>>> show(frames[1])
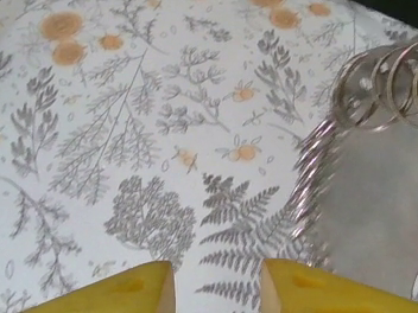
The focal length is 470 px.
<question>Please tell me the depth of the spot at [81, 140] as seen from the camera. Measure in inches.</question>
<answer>13.9</answer>
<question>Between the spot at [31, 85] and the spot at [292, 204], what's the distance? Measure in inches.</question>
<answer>9.2</answer>
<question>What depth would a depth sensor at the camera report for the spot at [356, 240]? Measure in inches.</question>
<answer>12.2</answer>
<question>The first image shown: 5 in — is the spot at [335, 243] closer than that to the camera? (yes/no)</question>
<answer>No.</answer>
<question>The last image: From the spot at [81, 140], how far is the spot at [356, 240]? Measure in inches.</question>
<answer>8.3</answer>
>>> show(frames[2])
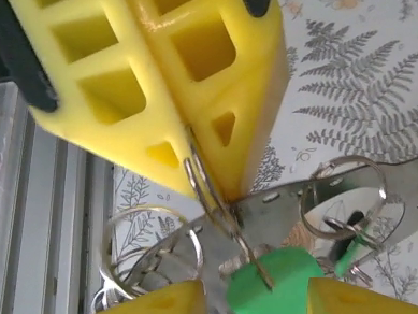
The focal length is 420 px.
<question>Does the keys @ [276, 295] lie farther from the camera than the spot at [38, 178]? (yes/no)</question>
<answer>No.</answer>
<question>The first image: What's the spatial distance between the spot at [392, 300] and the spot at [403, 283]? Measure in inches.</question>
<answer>9.6</answer>
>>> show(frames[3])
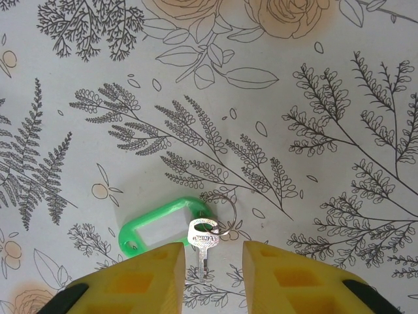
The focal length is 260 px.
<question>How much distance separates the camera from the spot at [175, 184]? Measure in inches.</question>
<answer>4.6</answer>
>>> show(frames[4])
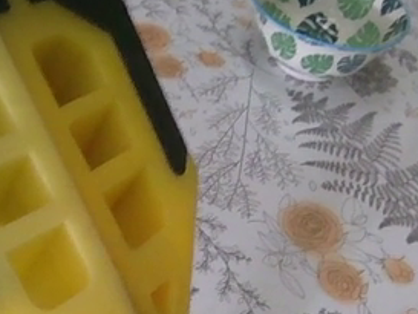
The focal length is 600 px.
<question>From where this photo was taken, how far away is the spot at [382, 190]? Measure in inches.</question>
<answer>16.5</answer>
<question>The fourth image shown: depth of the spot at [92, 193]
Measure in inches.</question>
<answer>3.4</answer>
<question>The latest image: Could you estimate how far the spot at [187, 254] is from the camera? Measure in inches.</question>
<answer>3.9</answer>
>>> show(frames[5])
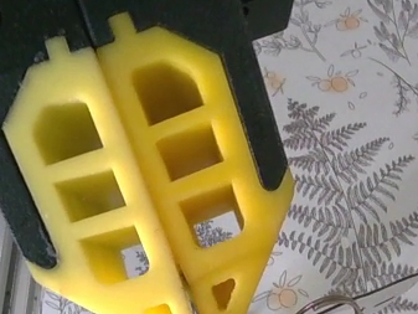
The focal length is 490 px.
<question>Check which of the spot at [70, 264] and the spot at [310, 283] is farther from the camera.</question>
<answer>spot at [310, 283]</answer>
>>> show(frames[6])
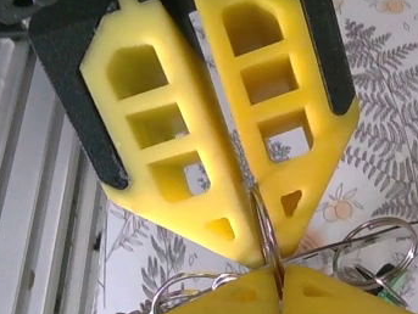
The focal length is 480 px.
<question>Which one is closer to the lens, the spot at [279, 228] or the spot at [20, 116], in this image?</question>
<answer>spot at [279, 228]</answer>
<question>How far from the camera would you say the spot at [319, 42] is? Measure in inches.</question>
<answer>3.7</answer>
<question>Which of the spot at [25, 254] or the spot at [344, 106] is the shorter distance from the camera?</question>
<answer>spot at [344, 106]</answer>
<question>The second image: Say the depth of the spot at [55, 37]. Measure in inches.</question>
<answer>3.1</answer>
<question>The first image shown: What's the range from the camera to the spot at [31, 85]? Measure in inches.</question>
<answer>15.2</answer>
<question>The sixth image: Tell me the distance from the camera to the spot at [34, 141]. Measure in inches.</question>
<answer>13.2</answer>
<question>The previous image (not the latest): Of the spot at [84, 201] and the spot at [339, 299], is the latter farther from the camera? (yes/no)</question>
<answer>Yes.</answer>
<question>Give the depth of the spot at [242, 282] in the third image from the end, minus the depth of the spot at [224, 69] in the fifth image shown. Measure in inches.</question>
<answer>10.0</answer>
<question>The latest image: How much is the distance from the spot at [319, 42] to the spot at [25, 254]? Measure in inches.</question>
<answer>10.5</answer>
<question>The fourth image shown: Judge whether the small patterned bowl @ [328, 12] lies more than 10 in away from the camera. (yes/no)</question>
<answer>Yes.</answer>
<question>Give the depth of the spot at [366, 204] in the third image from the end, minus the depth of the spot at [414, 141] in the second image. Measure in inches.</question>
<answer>5.6</answer>
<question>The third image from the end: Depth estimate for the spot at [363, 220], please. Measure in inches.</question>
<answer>15.5</answer>
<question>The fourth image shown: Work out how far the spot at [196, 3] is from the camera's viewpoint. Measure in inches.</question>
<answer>21.7</answer>
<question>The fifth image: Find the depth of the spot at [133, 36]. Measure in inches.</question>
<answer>3.3</answer>
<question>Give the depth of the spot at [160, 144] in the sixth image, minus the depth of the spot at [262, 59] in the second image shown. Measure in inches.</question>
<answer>0.9</answer>
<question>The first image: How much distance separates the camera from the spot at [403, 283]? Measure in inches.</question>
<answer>11.6</answer>
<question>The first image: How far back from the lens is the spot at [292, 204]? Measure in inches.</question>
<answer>12.7</answer>
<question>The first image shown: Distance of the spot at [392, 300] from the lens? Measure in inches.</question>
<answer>2.9</answer>
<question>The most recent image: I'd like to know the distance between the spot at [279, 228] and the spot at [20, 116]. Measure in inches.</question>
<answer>11.3</answer>
